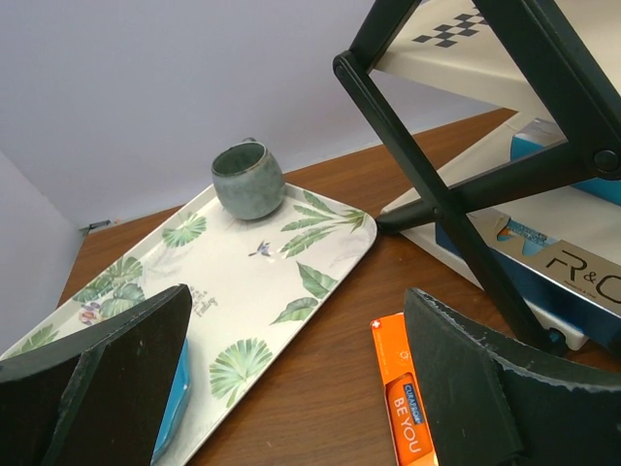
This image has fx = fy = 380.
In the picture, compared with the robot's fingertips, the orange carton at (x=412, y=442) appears lower.
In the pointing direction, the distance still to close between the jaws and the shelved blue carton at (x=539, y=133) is 29.7 cm.
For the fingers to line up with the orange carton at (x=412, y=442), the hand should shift 8.1 cm right.
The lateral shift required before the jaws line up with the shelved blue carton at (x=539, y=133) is 27.0 cm right.
